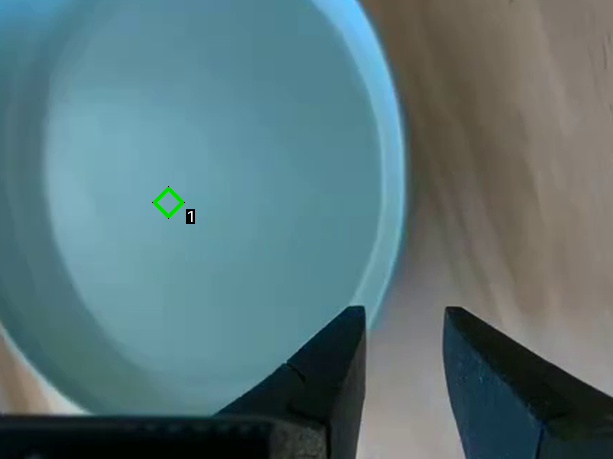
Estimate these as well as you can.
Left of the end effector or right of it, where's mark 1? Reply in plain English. Relative to the end effector, mark 1 falls on the left.
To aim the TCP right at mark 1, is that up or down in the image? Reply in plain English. Judging by the wrist camera, the tool tip reaches alignment with mark 1 by moving up.
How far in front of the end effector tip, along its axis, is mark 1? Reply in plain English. Projected onto the approach axis, the distance from the fingertips to mark 1 comes to 7.4cm.
